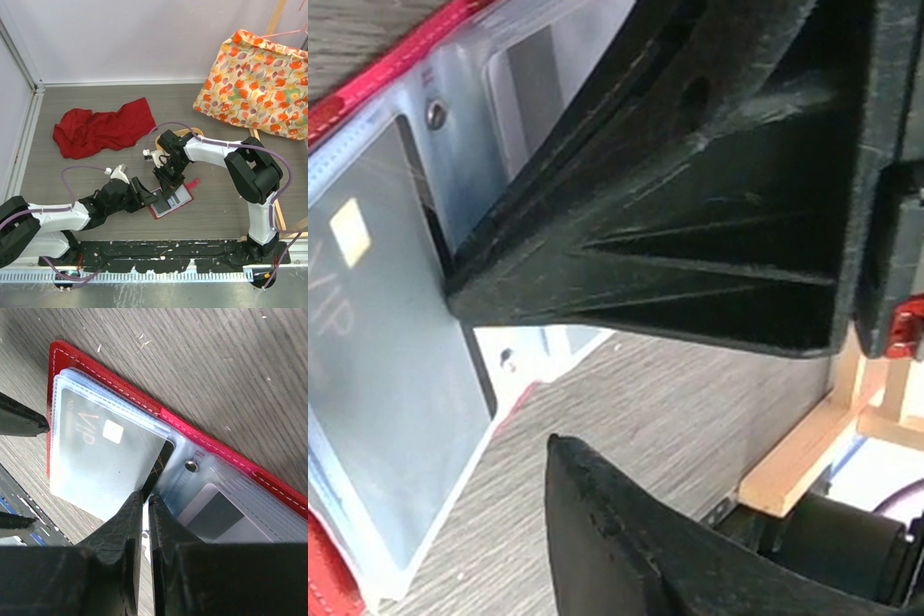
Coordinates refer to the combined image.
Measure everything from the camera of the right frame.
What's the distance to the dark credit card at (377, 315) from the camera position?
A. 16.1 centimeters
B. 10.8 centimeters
A
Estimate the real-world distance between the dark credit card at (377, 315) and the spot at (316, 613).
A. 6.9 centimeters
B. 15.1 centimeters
A
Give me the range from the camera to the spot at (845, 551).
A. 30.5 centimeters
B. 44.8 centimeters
B
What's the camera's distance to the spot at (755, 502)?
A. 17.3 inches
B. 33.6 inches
A
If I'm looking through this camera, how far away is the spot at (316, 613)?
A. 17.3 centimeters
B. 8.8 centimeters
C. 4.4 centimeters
A
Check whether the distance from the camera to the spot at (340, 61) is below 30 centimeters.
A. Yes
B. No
A
